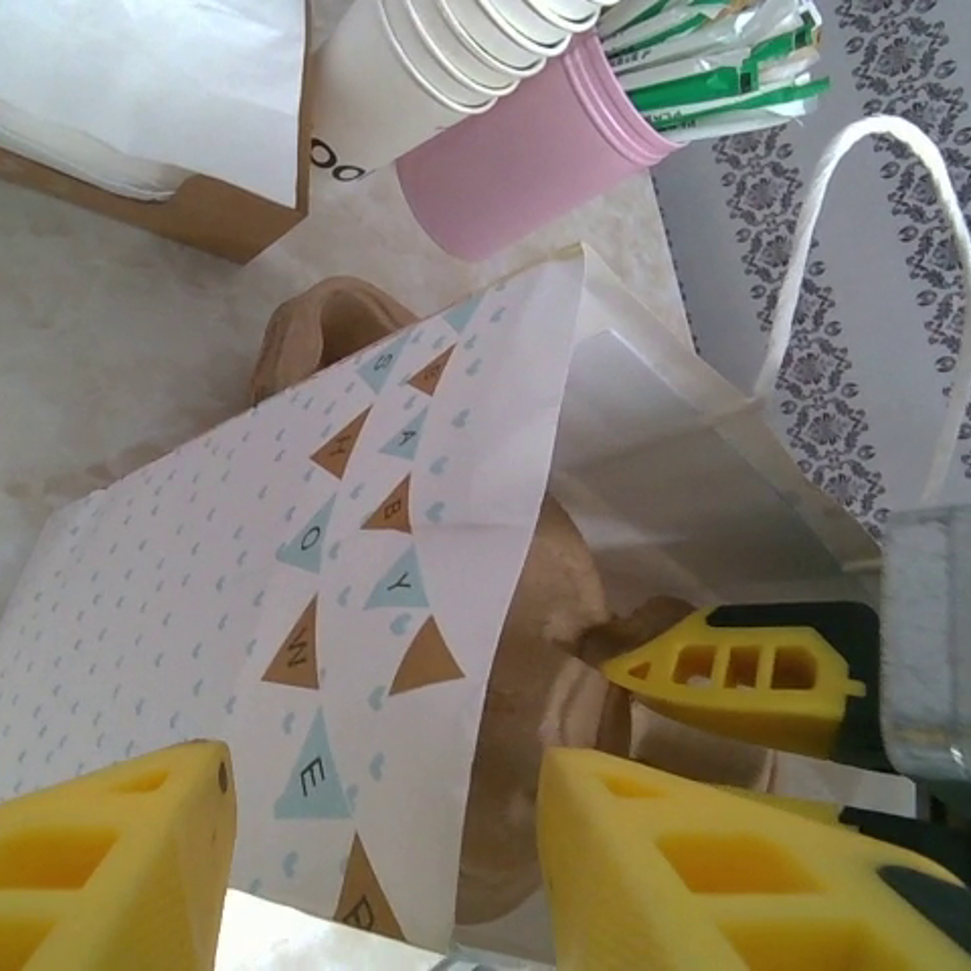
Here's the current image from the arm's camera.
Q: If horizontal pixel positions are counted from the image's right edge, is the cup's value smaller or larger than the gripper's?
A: Smaller.
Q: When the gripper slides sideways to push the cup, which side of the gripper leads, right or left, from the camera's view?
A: Right.
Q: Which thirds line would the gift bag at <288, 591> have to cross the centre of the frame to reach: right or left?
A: Right.
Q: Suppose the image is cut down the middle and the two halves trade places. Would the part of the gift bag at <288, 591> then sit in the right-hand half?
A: Yes.
